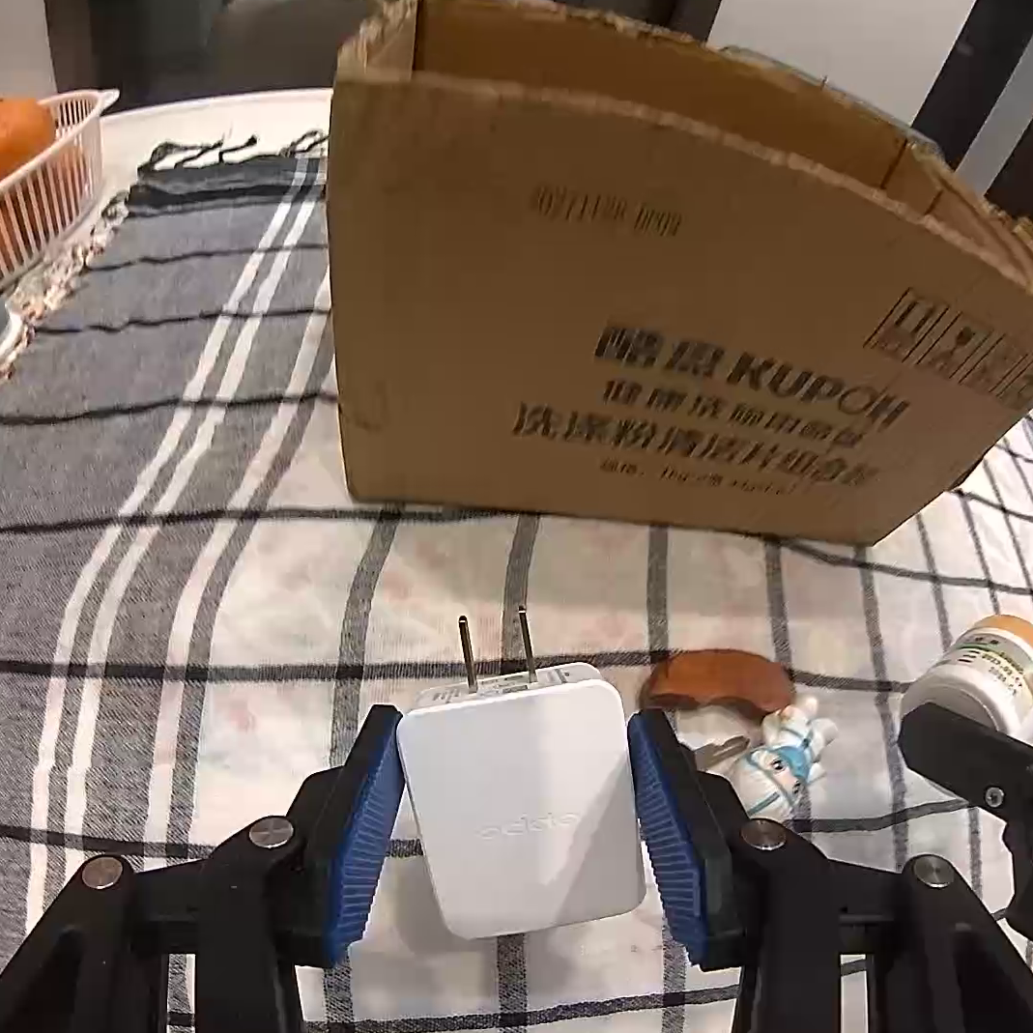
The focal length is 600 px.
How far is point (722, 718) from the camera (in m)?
0.20
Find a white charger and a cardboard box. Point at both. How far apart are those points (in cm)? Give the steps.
White charger: at (520, 786), depth ≈ 10.9 cm
Cardboard box: at (644, 275), depth ≈ 12.0 cm
Offset across the image ≈ 11.1 cm
Depth offset = 12.0 - 10.9 = 1.1 cm
Distance = sqrt(offset across the image^2 + depth offset^2) = sqrt(11.1^2 + 1.1^2) = 11.2 cm
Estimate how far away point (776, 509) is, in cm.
21.2
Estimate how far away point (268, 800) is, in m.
0.16
